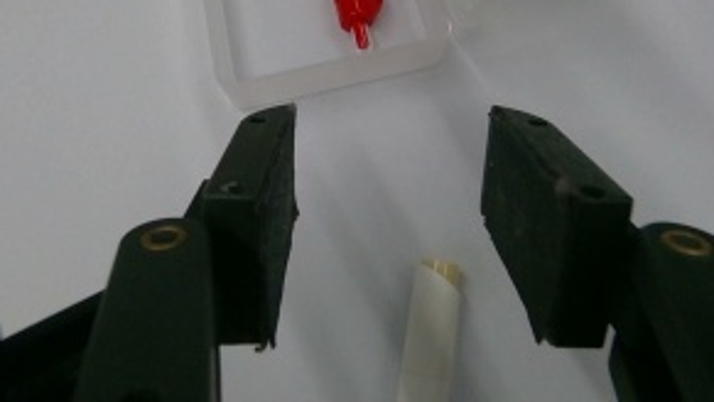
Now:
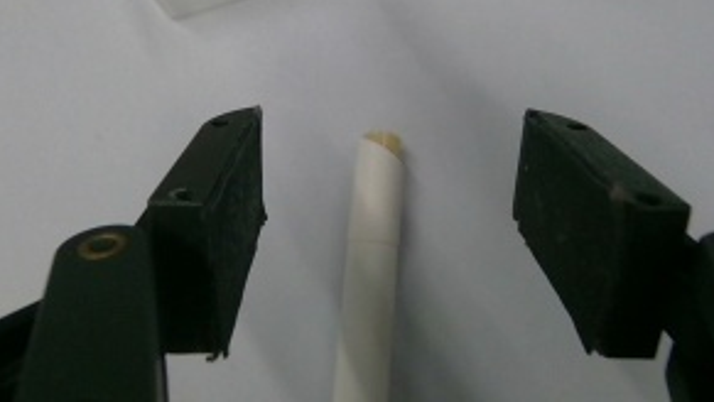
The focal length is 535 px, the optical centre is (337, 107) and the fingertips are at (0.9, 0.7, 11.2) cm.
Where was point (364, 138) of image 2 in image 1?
[424, 263]
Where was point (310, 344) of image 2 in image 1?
out of view
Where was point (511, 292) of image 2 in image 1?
out of view
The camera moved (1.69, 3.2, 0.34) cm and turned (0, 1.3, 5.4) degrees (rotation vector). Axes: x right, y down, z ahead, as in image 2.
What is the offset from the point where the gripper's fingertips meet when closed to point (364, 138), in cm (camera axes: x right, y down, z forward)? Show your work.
Same point in image 1: (424, 263)
Lens distortion: small
Corrected for the turn = (424, 263) rotated by (0, -1.3, -5.4) degrees = (426, 254)
Parallax in y = 254 - 138 = 116 px
Pixels from centre = 254 - 107 = 147 px
Depth = (focal length × move down - pixels from centre × move ahead) / parallax = (535 × 3.2 - 147 × 0.34) / 116 = (1712 - 49.98) / 116 = 1662.02 / 116 = 14.3 cm
Right of the camera = (x - centre x) × depth / focal length = (364 - 337) × 14.3 / 535 = 0.7 cm
Down from the camera = (y - centre y) × depth / focal length = (138 - 107) × 14.3 / 535 = 0.8 cm
From the fingertips = (right, down, depth) - fingertips = (0.7, 0.8, 14.3) - (0.9, 0.7, 11.2) = (-0.2, 0.1, 3.1) cm
Would closing now pinch that exact spot? no
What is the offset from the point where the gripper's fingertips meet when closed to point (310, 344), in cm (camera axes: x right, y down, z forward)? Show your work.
Same point in image 1: out of view, so can't triangulate
Depth by eye ≈ 13.1 cm
Right of the camera = (x - centre x) × depth / focal length = (310 - 337) × 13.1 / 535 = -0.7 cm
Down from the camera = (y - centre y) × depth / focal length = (344 - 107) × 13.1 / 535 = 5.8 cm
From the fingertips = (right, down, depth) - fingertips = (-0.7, 5.8, 13.1) - (0.9, 0.7, 11.2) = (-1.6, 5.1, 1.9) cm
Would closing now pinch that exact spot? no
